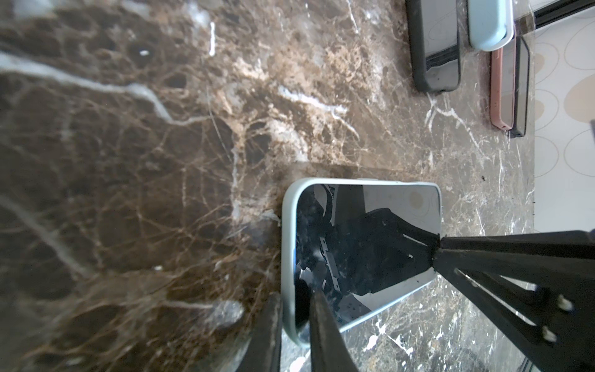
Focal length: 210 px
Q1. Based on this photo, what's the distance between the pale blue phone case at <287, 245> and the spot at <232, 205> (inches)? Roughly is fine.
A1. Around 1 inch

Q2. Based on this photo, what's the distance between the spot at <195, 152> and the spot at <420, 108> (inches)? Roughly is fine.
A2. Around 7 inches

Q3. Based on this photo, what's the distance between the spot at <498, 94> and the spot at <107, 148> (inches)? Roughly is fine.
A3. Around 16 inches

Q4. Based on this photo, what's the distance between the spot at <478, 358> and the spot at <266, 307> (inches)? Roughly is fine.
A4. Around 14 inches

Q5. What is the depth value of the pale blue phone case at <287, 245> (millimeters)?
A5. Around 91 millimeters

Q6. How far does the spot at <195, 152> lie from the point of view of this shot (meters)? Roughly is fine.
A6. Around 0.08 meters

